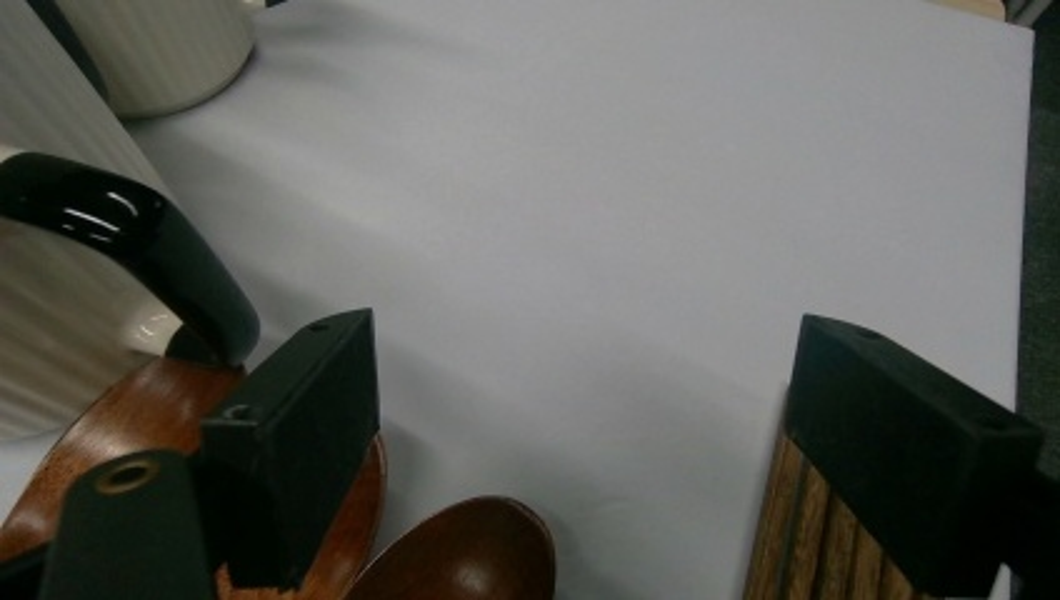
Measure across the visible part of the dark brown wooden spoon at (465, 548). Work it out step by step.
Actual span ≈ 3.7 cm
Edge pixels: (388, 548), (551, 548)
Apparent span = 551 - 388 = 163 px
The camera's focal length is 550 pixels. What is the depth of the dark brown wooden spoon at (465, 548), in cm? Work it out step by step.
Distance from the camera = focal length · actual span / apparent span = 550 · 3.7 / 163 = 12.5 cm
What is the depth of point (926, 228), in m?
0.201
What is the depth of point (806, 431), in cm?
9.0
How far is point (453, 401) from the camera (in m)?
0.158
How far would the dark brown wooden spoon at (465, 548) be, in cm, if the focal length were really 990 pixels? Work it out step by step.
Distance from the camera = focal length · actual span / apparent span = 990 · 3.7 / 163 = 22.5 cm
